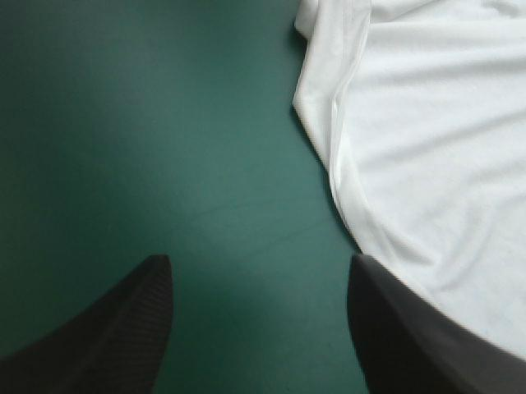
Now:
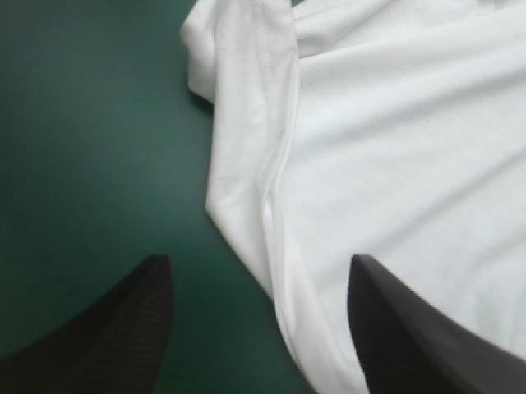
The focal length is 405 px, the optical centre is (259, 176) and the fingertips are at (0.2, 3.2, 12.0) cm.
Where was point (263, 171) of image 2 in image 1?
[334, 86]
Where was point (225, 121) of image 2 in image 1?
[317, 43]
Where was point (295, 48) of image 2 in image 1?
[369, 9]
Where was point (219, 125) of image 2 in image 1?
[311, 49]
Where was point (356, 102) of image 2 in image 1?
[403, 59]
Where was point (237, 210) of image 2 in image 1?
[314, 107]
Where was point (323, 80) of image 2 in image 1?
[382, 41]
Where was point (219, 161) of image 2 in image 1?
[308, 70]
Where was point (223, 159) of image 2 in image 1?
[312, 70]
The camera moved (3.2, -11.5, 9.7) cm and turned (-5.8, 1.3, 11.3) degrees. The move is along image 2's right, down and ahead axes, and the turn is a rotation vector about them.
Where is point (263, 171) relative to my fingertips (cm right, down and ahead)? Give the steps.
Same point in image 1: (334, 86)
Lens distortion: small
Corrected for the turn = (334, 86) rotated by (5.8, -1.3, -11.3) degrees = (303, 30)
Disparity in y = 30 - 171 = -141 px
Pixels from centre = 30 - 176 = -146 px
Depth = (focal length * move down - pixels from centre * move ahead) / disparity = (405 * (-11.5) - (-146) * 9.7) / (-141) = (-4657.5 - (-1416.2)) / (-141) = -3241.3 / (-141) = 23.0 cm
Right of the camera = (x - centre x) * depth / focal length = (263 - 259) * 23.0 / 405 = 0.2 cm
Down from the camera = (y - centre y) * depth / focal length = (171 - 176) * 23.0 / 405 = -0.3 cm
From the fingertips = (right, down, depth) - fingertips = (0.2, -0.3, 23.0) - (0.2, 3.2, 12.0) = (0.0, -3.5, 11.0) cm
Between the fingers? no
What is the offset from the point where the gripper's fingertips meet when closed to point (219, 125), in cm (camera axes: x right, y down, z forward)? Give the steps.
Same point in image 1: (311, 49)
Lens distortion: small
Corrected for the turn = (311, 49) rotated by (5.8, -1.3, -11.3) degrees = (273, -4)
Disparity in y = -4 - 125 = -129 px
Pixels from centre = -4 - 176 = -180 px
Depth = (focal length * move down - pixels from centre * move ahead) / disparity = (405 * (-11.5) - (-180) * 9.7) / (-129) = (-4657.5 - (-1746)) / (-129) = -2911.5 / (-129) = 22.6 cm
Right of the camera = (x - centre x) * depth / focal length = (219 - 259) * 22.6 / 405 = -2.2 cm
Down from the camera = (y - centre y) * depth / focal length = (125 - 176) * 22.6 / 405 = -2.8 cm
From the fingertips = (right, down, depth) - fingertips = (-2.2, -2.8, 22.6) - (0.2, 3.2, 12.0) = (-2.4, -6.0, 10.6) cm
Between the fingers? no
